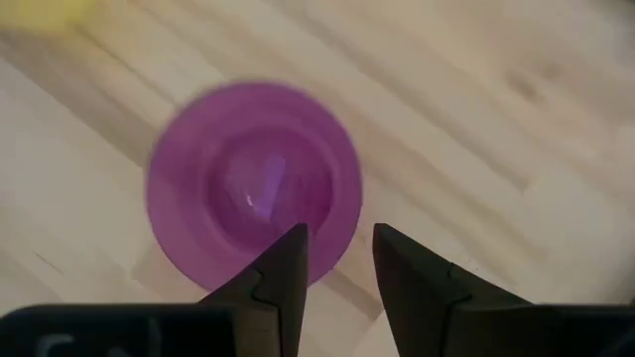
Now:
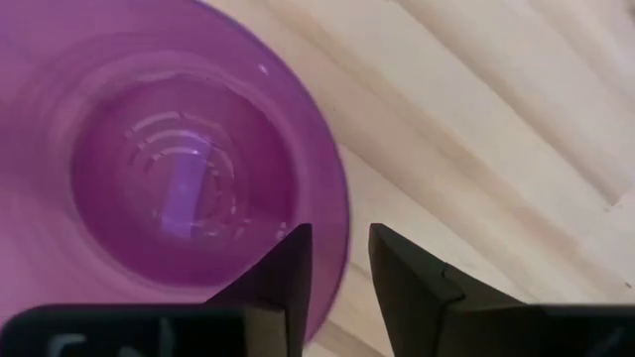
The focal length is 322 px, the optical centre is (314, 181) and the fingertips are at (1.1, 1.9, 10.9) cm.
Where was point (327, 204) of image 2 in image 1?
[349, 199]
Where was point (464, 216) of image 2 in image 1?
[427, 200]
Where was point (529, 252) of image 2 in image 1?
[472, 224]
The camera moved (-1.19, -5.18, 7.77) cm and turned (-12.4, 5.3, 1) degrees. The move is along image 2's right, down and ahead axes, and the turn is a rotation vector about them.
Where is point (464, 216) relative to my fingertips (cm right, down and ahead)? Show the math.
In image 1: (427, 200)
Lens distortion: small
Corrected for the turn = (427, 200) rotated by (12.4, -5.3, -1) degrees = (395, 129)
Disparity in y = 129 - 216 = -87 px
Pixels from centre = 129 - 181 = -52 px
Depth = (focal length * move down - pixels from centre * move ahead) / disparity = (322 * (-5.18) - (-52) * 7.77) / (-87) = (-1667.96 - (-404.04)) / (-87) = -1263.92 / (-87) = 14.5 cm
Right of the camera = (x - centre x) * depth / focal length = (464 - 314) * 14.5 / 322 = 6.8 cm
Down from the camera = (y - centre y) * depth / focal length = (216 - 181) * 14.5 / 322 = 1.6 cm
Offset = (right, down, depth) - fingertips = (6.8, 1.6, 14.5) - (1.1, 1.9, 10.9) = (5.7, -0.3, 3.6) cm
If I closed now, would that point be between the fingertips? no
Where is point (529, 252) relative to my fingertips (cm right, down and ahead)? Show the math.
In image 1: (472, 224)
Lens distortion: small
Corrected for the turn = (472, 224) rotated by (12.4, -5.3, -1) degrees = (436, 151)
Disparity in y = 151 - 252 = -101 px
Pixels from centre = 151 - 181 = -30 px
Depth = (focal length * move down - pixels from centre * move ahead) / disparity = (322 * (-5.18) - (-30) * 7.77) / (-101) = (-1667.96 - (-233.1)) / (-101) = -1434.86 / (-101) = 14.2 cm
Right of the camera ~ 9.6 cm
Down from the camera ~ 3.2 cm
Offset = (right, down, depth) - fingertips = (9.6, 3.2, 14.2) - (1.1, 1.9, 10.9) = (8.5, 1.3, 3.3) cm
If I closed now, would that point be between the fingertips? no
